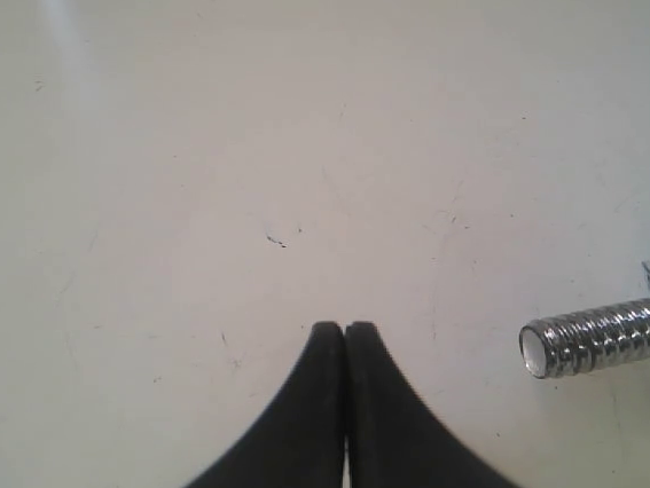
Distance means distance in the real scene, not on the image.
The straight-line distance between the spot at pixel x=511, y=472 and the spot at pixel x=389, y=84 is 0.315 m.
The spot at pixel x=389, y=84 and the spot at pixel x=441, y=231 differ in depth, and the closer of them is the spot at pixel x=441, y=231.
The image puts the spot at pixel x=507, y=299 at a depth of 0.295 m.
